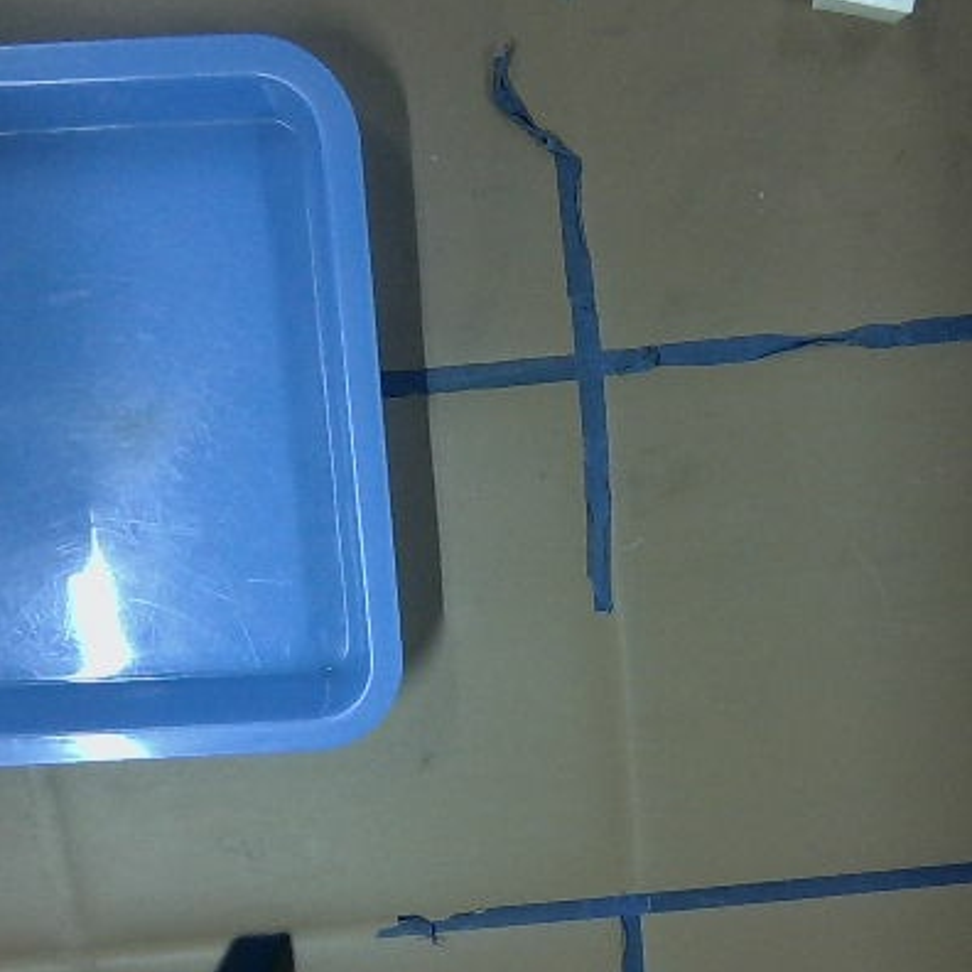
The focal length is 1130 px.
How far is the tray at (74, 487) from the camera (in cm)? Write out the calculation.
Physical span: about 26.3 cm
Opposite edges: (48, 44), (83, 760)
Span in the image = sqrt((83 - 48)^2 + (760 - 44)^2) = 717 px
Depth = focal length * physical span / span in the image = 1130 * 26.3 / 717 = 41.4 cm
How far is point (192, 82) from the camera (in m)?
0.39
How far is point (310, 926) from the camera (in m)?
0.50
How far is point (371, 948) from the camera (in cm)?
50.5
